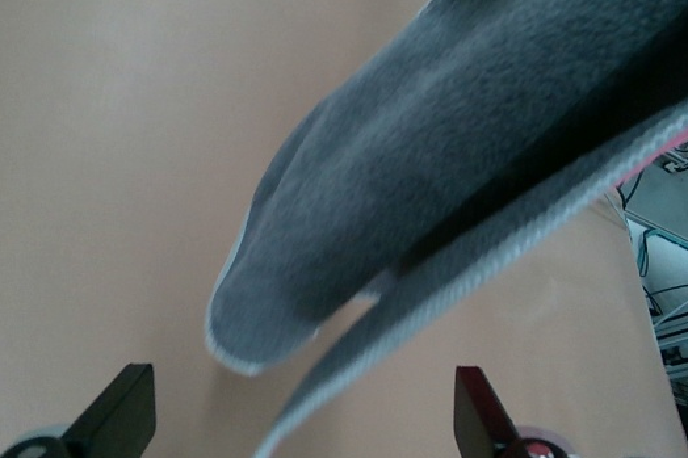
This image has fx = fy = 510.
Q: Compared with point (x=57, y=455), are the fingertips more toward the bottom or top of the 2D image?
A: Top
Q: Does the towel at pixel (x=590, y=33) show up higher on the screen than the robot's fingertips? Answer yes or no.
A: Yes
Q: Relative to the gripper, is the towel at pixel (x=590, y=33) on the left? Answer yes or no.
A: No
